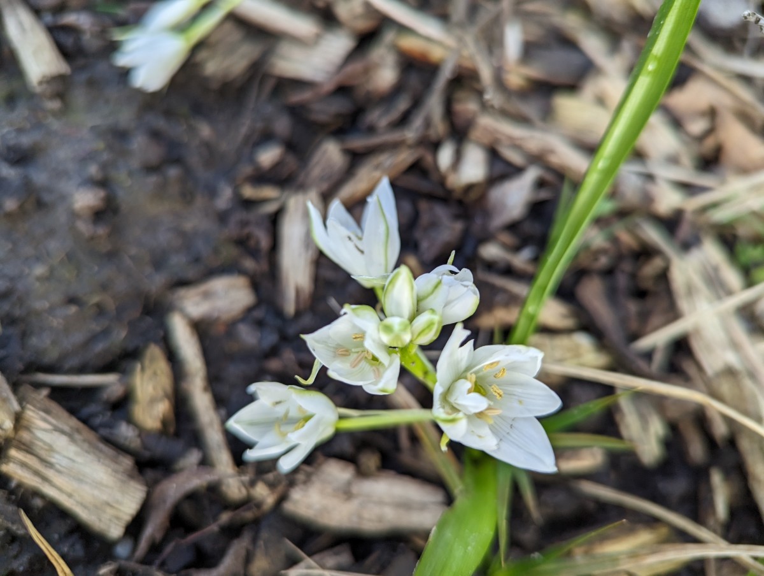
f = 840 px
Question: What's the minimum gripper opening that fits around the white flower at (495,401)?
Answer: About 29 mm.

Question: How far is the pale wood fragment at (203,403) from where the picture was taken?
Answer: About 179 mm.

Question: How long is the pale wood fragment at (203,403) at its longest point?
Answer: About 43 mm.

